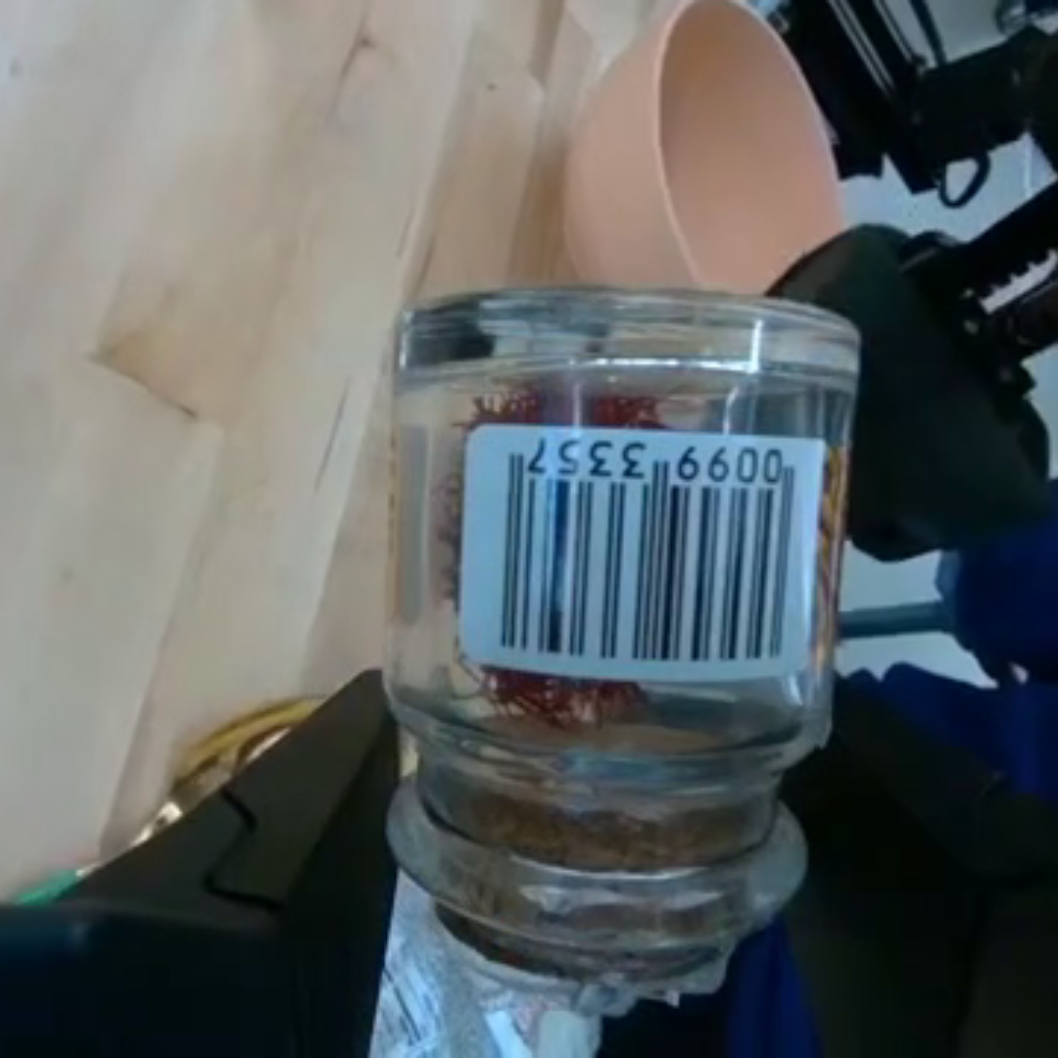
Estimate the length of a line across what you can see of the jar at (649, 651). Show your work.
Physical span: about 3.6 cm
Endpoints: (388, 641), (828, 658)
Apparent span = sqrt((828 - 388)^2 + (658 - 641)^2) = 440 px
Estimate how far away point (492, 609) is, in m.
0.074
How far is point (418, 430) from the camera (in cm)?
7.8
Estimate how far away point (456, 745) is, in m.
0.077
